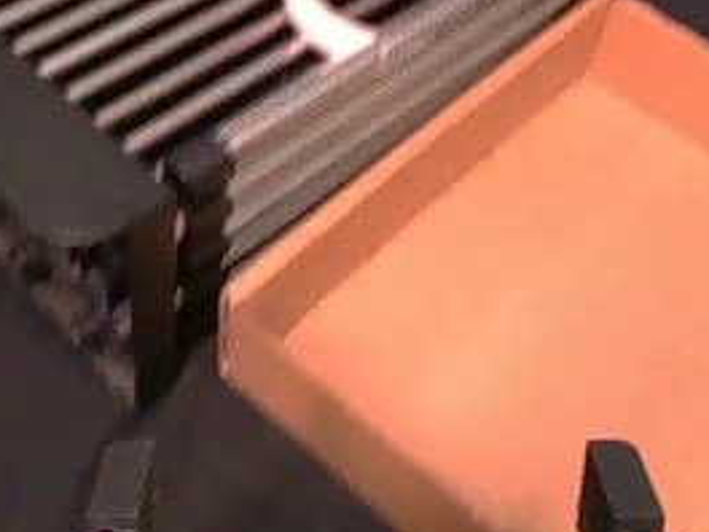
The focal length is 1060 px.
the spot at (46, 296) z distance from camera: 319mm.
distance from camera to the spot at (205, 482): 296mm.
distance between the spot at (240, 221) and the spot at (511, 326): 98mm.
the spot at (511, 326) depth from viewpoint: 335mm.
